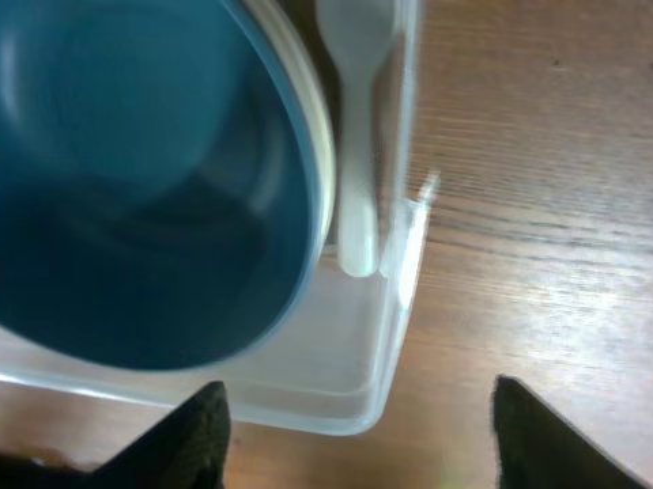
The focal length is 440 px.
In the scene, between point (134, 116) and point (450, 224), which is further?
point (450, 224)

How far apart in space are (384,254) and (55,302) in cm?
15.9

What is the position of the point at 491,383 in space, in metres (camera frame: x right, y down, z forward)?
(0.107, 0.090, 0.280)

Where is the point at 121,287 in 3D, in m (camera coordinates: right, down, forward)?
(-0.095, 0.020, 0.210)

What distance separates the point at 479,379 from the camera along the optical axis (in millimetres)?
280

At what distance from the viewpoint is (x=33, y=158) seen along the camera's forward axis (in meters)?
0.207

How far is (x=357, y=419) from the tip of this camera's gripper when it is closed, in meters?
0.081

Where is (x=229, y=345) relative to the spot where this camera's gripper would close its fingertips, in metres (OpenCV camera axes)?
(-0.042, 0.004, 0.075)

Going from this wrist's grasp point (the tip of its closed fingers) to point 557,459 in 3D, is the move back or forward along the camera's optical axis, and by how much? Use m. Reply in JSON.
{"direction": "back", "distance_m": 0.033}

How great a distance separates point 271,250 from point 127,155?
8.8 centimetres

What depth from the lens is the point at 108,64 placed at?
7.50 inches

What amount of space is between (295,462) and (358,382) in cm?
23.1

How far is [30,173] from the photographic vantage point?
8.16 inches

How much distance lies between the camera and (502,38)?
0.175 metres

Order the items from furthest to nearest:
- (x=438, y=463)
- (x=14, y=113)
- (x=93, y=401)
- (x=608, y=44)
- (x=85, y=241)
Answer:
(x=93, y=401) > (x=438, y=463) > (x=85, y=241) > (x=14, y=113) > (x=608, y=44)

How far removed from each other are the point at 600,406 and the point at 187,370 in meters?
0.256

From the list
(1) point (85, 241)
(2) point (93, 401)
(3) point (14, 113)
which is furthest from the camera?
(2) point (93, 401)

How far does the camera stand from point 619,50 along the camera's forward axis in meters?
0.169

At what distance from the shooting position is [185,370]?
0.175m

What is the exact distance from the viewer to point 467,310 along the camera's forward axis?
252 mm

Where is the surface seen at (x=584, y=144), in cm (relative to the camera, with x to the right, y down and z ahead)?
(11.6, -4.5, 19.0)

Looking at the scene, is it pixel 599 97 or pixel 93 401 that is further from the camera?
pixel 93 401

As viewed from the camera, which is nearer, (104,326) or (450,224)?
(104,326)

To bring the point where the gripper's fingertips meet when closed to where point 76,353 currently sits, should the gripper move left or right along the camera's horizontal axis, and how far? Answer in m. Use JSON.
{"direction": "left", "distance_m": 0.108}

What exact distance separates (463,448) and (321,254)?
0.193 meters

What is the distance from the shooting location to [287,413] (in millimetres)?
180

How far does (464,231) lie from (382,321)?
0.075 meters
